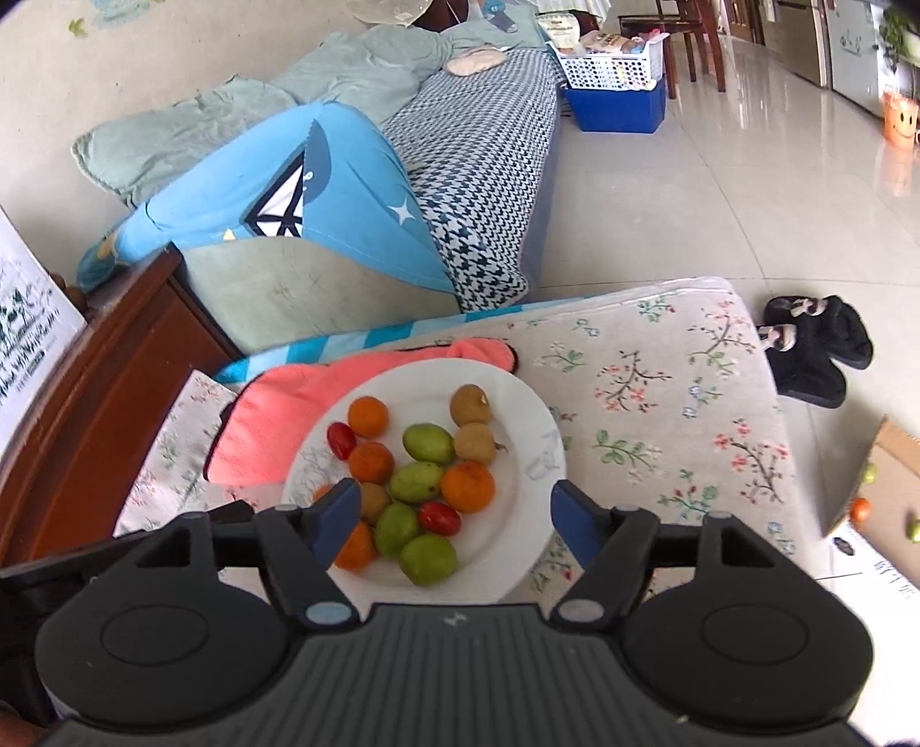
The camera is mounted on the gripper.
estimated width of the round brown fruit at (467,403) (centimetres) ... 3
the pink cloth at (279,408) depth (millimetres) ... 363
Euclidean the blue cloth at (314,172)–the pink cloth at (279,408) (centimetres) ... 21
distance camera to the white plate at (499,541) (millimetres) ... 241
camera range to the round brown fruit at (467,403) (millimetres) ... 286
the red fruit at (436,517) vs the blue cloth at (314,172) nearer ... red fruit
